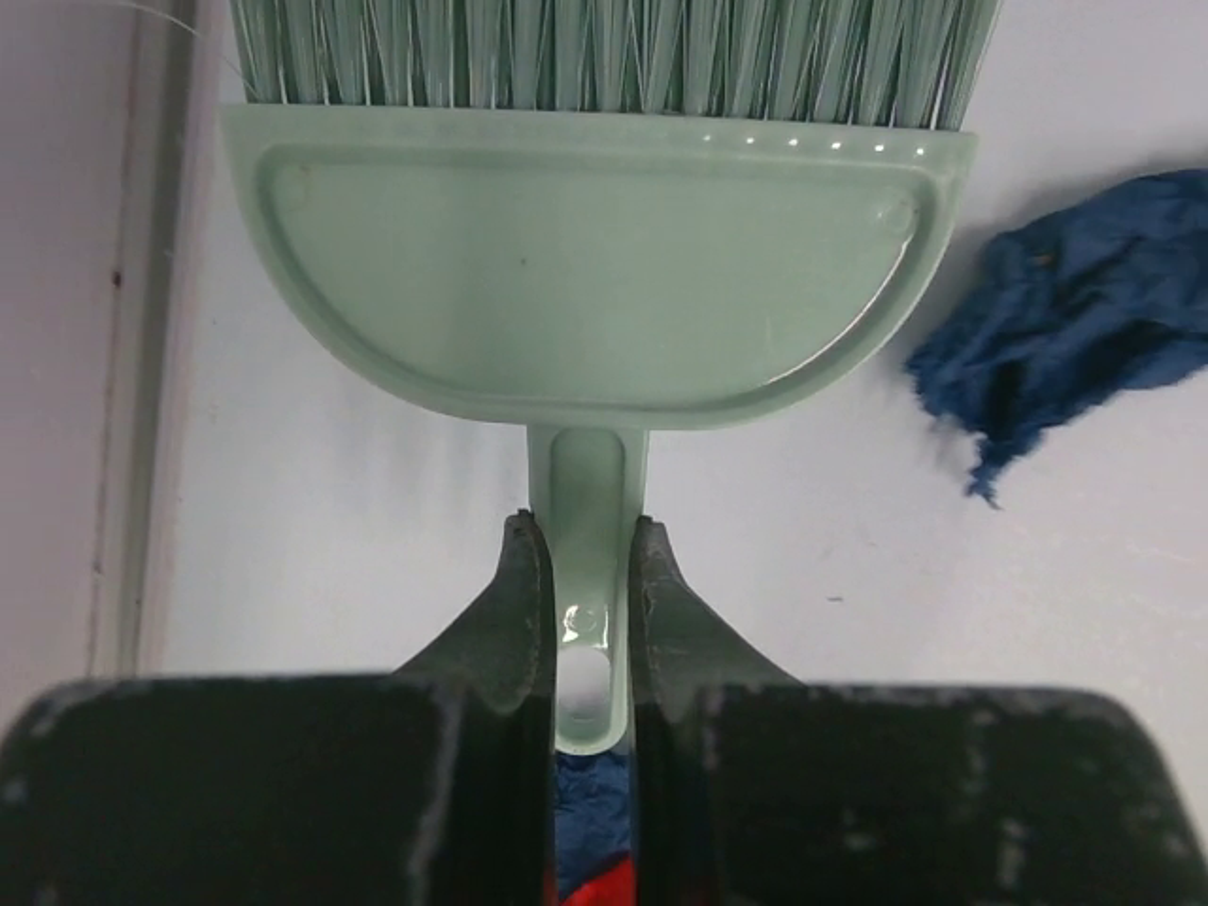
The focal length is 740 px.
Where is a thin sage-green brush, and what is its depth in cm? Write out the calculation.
Location: (803, 61)
Edges: (242, 65), (978, 65)
Span in the image = 978 - 242 = 736 px
Actual span ≈ 9.8 cm
Depth = focal length · actual span / span in the image = 740 · 9.8 / 736 = 9.9 cm
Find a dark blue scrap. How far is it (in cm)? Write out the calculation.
Location: (1088, 302)
Edges: (1023, 229), (1126, 390)
Span in the image = √((1126 - 1023)² + (390 - 229)²) = 191 px
Actual span ≈ 5.3 cm
Depth = focal length · actual span / span in the image = 740 · 5.3 / 191 = 20.5 cm
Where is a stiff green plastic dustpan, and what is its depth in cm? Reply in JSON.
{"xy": [597, 282], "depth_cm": 11.2}
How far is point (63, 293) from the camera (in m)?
0.219
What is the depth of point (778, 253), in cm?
11.0
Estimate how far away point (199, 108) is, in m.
0.206
